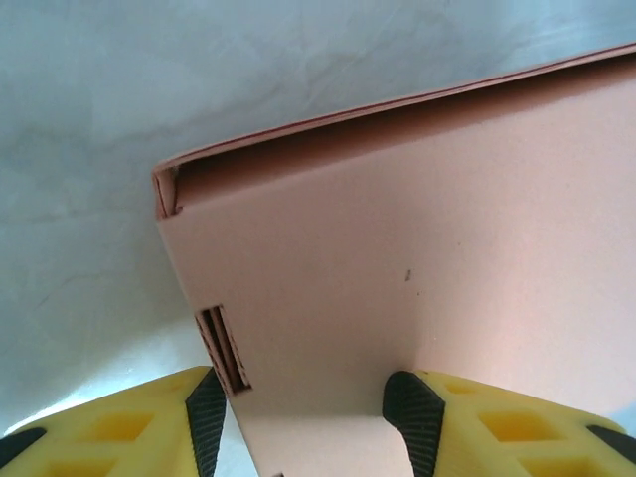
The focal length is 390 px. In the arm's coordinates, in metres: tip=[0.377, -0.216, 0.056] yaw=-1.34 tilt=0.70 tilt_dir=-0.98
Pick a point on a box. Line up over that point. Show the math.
Box: at (451, 234)
Where the gripper would land: (315, 387)
Gap right in the picture ~ 0.024 m
Gap up in the picture ~ 0.036 m
Picture right, in the arm's axes = (cos(yaw), sin(yaw)) = (cos(-1.34), sin(-1.34)) = (0.229, -0.973)
Picture up, in the arm's axes = (-sin(yaw), cos(yaw)) = (0.973, 0.229)
Move = gap right * picture right + gap up * picture up = 0.024 * (0.229, -0.973) + 0.036 * (0.973, 0.229) = (0.041, -0.015) m
Target = tip + move = (0.377, -0.216) + (0.041, -0.015) = (0.418, -0.231) m
Distance to move = sqrt(0.041**2 + (-0.015)**2) = 0.044 m
Lined up before the move (within 0.02 m)? 0.044 >= 0.02, so no
